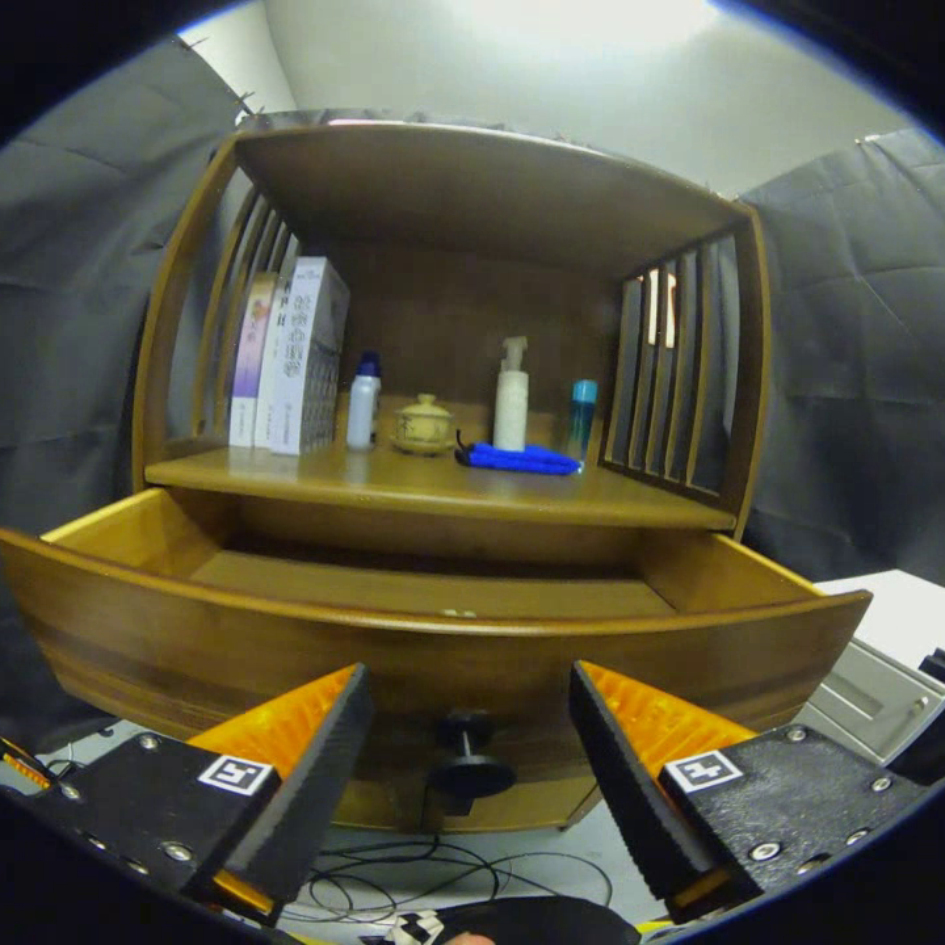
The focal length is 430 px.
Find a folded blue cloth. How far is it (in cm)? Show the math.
Position in the image: (521, 458)
Edge pixels: (457, 452), (580, 464)
Size in the image = √((580 − 457)² + (464 − 452)²) = 124 px
Real size ≈ 15.1 cm
Depth = focal length × real size ÷ size in the image = 430 × 15.1 ÷ 124 = 52.4 cm
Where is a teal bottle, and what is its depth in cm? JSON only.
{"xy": [582, 414], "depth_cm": 58.1}
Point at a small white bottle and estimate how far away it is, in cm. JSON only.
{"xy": [364, 404], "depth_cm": 50.6}
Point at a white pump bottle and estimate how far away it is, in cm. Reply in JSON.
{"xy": [512, 394], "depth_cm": 57.1}
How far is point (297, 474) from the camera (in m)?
0.343
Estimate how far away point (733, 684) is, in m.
0.172
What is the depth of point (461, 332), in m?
0.624
